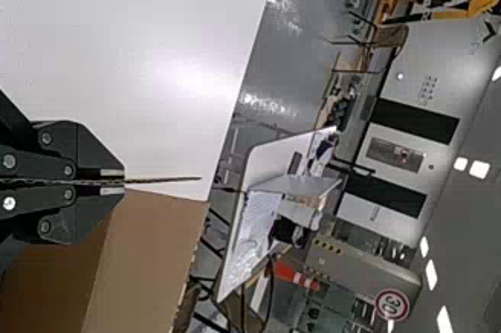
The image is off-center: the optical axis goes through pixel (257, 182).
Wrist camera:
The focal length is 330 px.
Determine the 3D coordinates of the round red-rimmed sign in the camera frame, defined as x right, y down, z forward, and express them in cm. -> (185.2, 162.8, 446.7)
